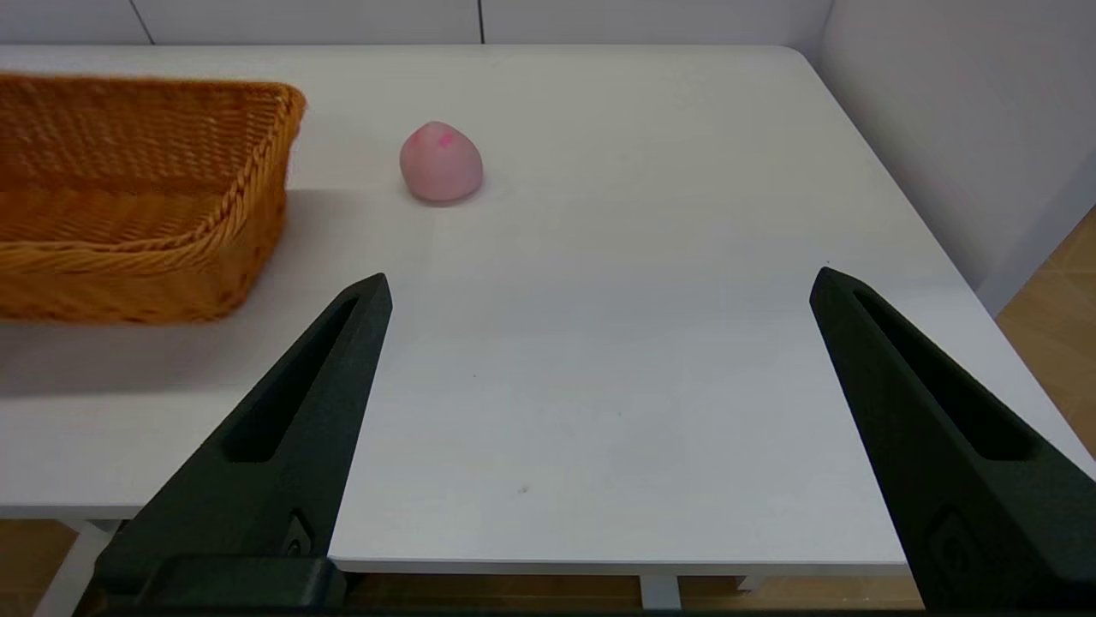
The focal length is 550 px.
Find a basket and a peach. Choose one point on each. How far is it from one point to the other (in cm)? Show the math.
Basket: pixel (138, 197), depth ≈ 43.0 cm
Peach: pixel (441, 163), depth ≈ 41.4 cm
Difference across the image ≈ 24.3 cm
Depth difference = 43.0 - 41.4 = 1.6 cm
Total distance = √(difference across the image² + depth difference²) = √(24.3² + 1.6²) = 24.4 cm
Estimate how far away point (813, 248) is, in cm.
39.4
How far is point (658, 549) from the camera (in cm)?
24.8
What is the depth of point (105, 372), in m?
0.322
